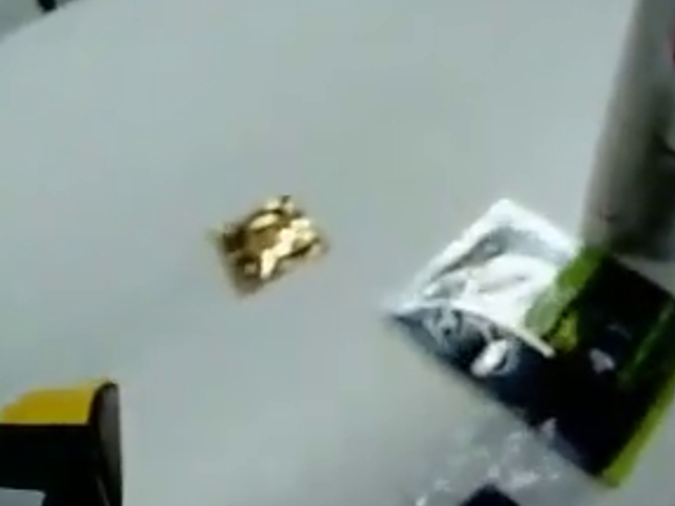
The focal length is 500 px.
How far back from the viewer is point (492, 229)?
303 millimetres

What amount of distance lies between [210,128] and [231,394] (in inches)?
10.03

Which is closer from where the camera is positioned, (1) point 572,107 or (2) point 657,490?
(2) point 657,490

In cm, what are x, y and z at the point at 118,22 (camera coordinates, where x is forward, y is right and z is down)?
(67.3, -35.5, -34.4)

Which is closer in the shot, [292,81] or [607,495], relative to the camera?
[607,495]

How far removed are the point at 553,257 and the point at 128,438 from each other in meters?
0.265

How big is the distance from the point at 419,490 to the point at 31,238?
34.7 cm

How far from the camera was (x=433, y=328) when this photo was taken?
0.265m

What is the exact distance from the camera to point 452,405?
0.236 metres

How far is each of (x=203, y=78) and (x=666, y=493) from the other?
522 millimetres

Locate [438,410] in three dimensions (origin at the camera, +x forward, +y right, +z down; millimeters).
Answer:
(236, 48, 79)

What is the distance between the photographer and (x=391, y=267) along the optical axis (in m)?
0.299

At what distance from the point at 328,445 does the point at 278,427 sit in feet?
0.089

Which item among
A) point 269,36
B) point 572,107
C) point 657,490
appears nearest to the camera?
point 657,490

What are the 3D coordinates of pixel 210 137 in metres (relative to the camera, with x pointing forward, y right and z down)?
(0.414, -0.111, -0.096)

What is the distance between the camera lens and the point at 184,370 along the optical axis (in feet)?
0.888

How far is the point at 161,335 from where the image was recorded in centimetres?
28.8

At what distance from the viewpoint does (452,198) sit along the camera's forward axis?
327mm

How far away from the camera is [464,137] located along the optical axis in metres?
0.368

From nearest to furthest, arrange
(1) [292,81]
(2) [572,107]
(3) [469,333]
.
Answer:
1. (3) [469,333]
2. (2) [572,107]
3. (1) [292,81]

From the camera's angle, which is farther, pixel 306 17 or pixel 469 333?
pixel 306 17

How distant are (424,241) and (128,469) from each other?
0.725 feet

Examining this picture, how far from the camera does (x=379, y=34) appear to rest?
0.504 metres
